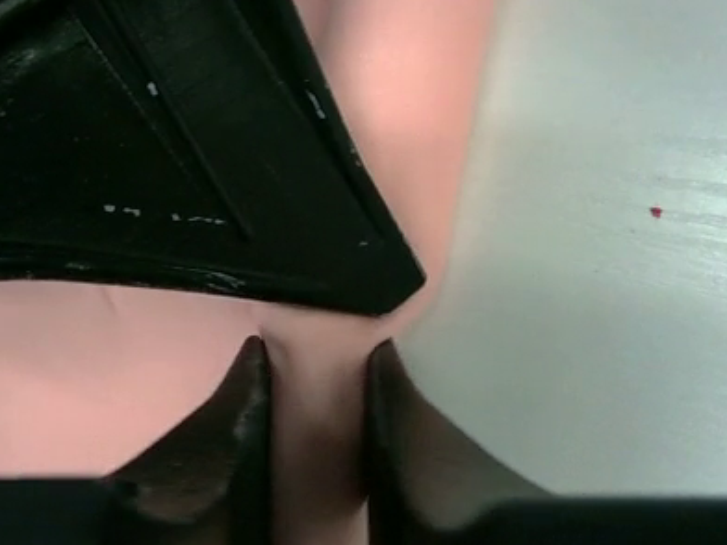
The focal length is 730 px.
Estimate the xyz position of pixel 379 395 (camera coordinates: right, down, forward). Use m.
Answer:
(0.002, 0.019, 0.114)

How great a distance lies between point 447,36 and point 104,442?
129 millimetres

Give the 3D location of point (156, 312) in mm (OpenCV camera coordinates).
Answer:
(-51, 10, 178)

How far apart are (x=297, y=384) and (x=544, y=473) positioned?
0.051m

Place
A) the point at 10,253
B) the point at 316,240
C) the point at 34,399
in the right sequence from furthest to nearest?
the point at 34,399
the point at 316,240
the point at 10,253

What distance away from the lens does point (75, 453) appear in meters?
0.187

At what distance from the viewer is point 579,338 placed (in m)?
0.142

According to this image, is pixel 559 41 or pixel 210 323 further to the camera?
pixel 210 323

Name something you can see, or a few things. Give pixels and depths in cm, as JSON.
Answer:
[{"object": "bare table", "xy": [724, 184], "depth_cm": 13.4}]

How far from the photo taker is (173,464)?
0.085m

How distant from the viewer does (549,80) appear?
0.480ft

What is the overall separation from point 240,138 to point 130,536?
0.266ft

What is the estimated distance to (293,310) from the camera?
14.5 cm

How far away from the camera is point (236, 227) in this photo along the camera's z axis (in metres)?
0.119

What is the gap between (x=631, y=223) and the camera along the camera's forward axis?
14.0 centimetres

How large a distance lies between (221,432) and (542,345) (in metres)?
0.073

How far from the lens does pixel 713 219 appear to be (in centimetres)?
13.4

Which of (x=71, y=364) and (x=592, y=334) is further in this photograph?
(x=71, y=364)
